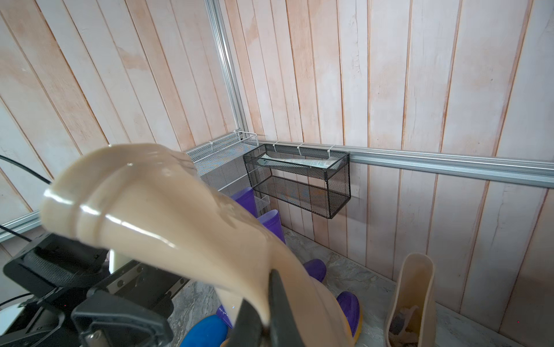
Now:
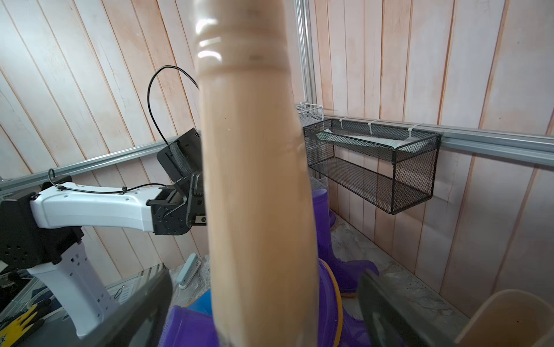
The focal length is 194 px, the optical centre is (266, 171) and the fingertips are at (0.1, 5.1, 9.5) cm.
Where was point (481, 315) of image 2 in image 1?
[402, 276]
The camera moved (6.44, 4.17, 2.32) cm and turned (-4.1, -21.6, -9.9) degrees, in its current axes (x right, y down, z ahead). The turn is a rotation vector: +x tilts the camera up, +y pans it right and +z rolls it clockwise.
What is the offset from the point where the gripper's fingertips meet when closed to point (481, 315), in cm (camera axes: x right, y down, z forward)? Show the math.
Match in image 1: (402, 276)
Lens distortion: small, but non-square pixels can throw off triangulation
Estimated depth: about 20.5 cm
Right of the camera: about 22.9 cm
Down from the camera: about 14.2 cm
From the fingertips = (right, down, depth) - fingertips = (22.9, 14.2, 20.5) - (0.1, 5.1, 9.5) = (22.8, 9.1, 11.0) cm
Between the fingers? no
